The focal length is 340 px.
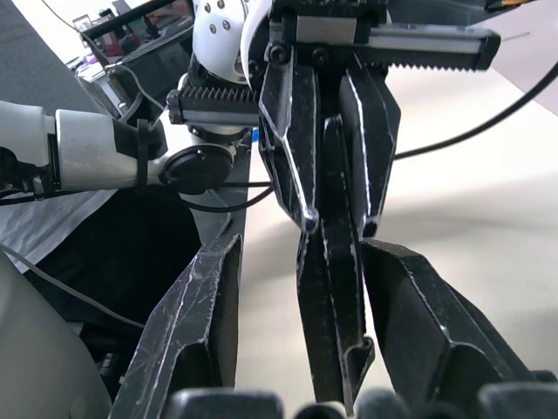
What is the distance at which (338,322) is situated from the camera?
0.279 feet

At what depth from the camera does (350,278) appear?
85 mm

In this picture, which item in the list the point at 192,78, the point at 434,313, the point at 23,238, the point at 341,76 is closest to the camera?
the point at 434,313

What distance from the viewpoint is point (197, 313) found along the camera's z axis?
0.063 m

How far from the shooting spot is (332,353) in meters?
0.087

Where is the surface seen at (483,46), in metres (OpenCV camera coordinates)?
(0.071, -0.057, 0.118)

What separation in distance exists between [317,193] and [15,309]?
320mm

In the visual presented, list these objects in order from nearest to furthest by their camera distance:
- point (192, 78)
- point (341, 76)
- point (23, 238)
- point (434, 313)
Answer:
point (434, 313)
point (341, 76)
point (192, 78)
point (23, 238)

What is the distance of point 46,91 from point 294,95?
0.686m

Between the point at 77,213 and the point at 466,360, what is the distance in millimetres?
706

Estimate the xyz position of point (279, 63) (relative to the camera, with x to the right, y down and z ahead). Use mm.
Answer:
(-1, -47, 110)

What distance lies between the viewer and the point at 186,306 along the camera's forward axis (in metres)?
0.065

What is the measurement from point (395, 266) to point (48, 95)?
729 mm

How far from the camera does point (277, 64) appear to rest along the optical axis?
0.110 metres

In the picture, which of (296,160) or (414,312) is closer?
(414,312)

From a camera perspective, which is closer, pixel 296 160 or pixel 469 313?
pixel 469 313

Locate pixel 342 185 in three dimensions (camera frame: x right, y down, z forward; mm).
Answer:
(16, -7, 93)

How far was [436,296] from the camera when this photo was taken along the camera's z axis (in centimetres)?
6.6

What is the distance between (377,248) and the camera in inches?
3.23

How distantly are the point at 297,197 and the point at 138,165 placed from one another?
0.820 feet

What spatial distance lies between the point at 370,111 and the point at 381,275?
0.152ft

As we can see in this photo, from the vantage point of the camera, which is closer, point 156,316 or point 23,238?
point 156,316

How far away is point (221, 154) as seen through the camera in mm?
314
